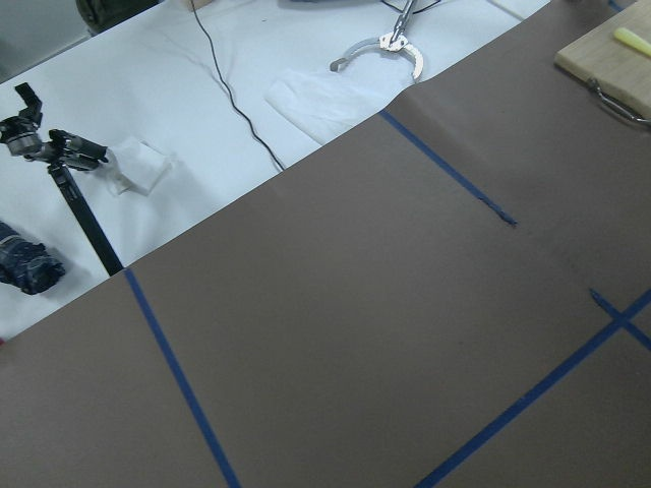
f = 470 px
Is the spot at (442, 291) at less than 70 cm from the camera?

yes

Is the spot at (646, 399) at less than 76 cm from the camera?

yes

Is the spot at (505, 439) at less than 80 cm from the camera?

yes

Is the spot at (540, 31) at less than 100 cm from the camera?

yes

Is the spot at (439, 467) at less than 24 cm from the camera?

no

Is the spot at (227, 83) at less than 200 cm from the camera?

yes

